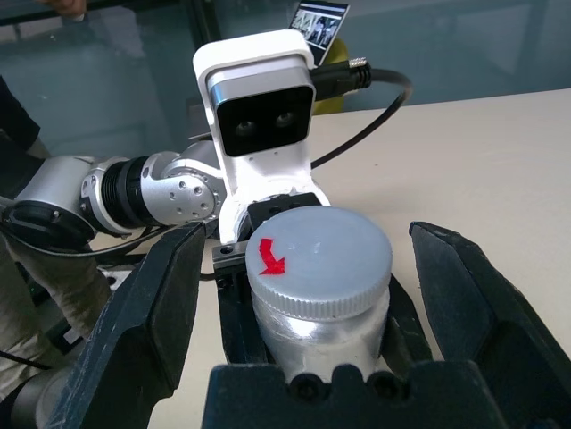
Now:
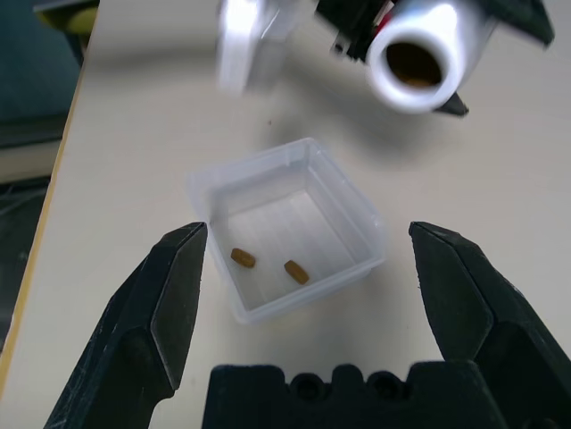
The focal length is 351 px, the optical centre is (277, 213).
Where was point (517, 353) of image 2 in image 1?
on the gripper
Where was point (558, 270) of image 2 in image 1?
out of view
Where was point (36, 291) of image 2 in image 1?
out of view
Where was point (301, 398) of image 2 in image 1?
on the gripper
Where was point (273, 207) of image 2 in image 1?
out of view
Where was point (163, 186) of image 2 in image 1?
hidden
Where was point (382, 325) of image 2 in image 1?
out of view
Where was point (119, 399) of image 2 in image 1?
on the gripper
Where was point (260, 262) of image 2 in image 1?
out of view
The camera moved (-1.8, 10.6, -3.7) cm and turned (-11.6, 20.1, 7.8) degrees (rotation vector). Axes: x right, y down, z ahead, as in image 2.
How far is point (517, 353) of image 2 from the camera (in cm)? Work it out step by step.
In image 1: it moves with the camera, so can't triangulate
Depth ≈ 7.3 cm
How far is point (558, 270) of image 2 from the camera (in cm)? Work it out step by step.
In image 1: out of view, so can't triangulate
Depth ≈ 24.8 cm
